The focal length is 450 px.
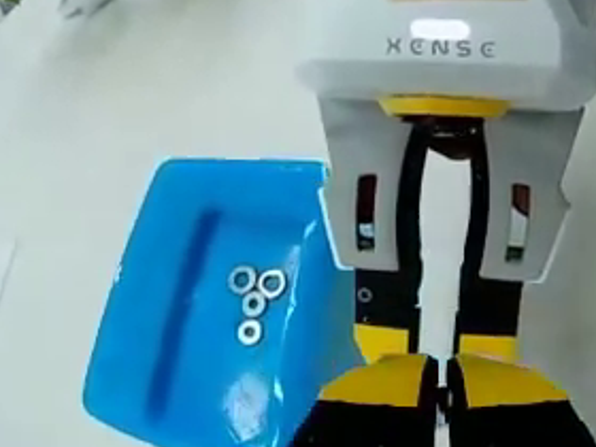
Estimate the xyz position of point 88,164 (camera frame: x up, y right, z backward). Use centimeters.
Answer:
(4.6, -20.9, -40.6)

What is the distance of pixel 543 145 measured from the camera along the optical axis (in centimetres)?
12.4

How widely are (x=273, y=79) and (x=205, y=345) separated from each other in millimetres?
231

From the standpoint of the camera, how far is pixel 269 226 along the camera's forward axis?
0.301 m

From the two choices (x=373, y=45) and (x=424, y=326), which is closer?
(x=373, y=45)

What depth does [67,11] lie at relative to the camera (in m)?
0.639

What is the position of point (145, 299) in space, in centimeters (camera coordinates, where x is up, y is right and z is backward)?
(-4.8, -9.8, -27.0)

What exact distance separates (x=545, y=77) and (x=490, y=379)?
68 millimetres

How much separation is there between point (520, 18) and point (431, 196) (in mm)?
220

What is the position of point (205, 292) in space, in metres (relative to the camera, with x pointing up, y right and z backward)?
(-0.046, -0.062, -0.291)

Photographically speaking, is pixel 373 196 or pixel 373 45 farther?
pixel 373 196

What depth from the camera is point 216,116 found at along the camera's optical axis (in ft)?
1.250

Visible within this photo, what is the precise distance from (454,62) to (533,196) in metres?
0.081

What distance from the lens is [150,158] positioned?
1.248ft

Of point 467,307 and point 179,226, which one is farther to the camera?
point 179,226

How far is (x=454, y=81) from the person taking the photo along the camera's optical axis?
7.4cm

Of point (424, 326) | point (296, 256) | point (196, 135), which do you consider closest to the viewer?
point (424, 326)

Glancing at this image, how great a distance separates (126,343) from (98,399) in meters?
0.040

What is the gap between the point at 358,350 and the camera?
245 mm

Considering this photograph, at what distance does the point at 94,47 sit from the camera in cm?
54.0

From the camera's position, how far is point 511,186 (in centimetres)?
13.3

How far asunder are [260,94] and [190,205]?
0.126 metres

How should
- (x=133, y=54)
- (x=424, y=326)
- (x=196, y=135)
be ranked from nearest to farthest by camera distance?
(x=424, y=326), (x=196, y=135), (x=133, y=54)
